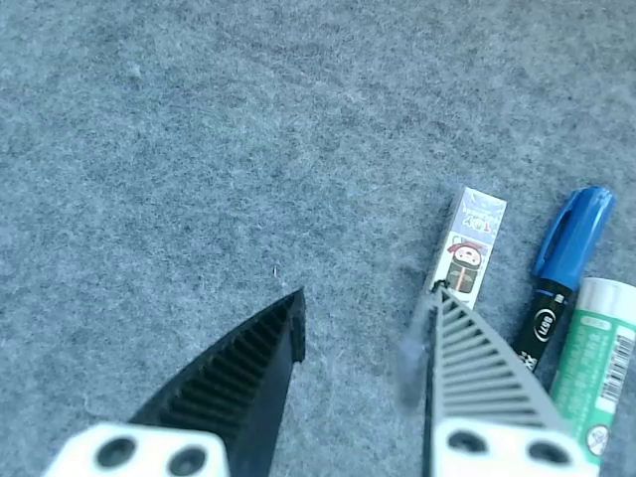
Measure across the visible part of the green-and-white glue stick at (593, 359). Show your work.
True size ≈ 5.5 cm
Endpoints: (574, 430), (616, 281)
Apparent size = √((616 − 574)² + (430 − 281)²) = 155 px
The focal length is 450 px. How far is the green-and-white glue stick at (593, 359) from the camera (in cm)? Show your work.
Depth = focal length × true size / apparent size = 450 × 5.5 / 155 = 16.0 cm
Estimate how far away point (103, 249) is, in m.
0.176
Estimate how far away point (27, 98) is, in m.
0.189
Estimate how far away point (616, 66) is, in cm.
19.8
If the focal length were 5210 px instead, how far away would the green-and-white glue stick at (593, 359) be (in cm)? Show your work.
Depth = focal length × true size / apparent size = 5210 × 5.5 / 155 = 184.9 cm
